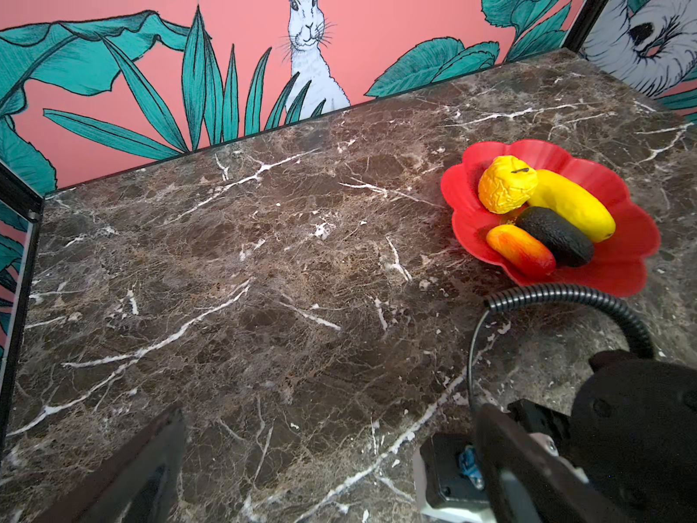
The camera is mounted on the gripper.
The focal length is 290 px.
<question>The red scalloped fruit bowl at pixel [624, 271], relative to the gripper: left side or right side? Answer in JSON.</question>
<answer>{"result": "right"}</answer>
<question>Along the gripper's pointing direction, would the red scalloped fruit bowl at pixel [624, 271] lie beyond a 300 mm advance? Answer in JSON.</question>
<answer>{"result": false}</answer>
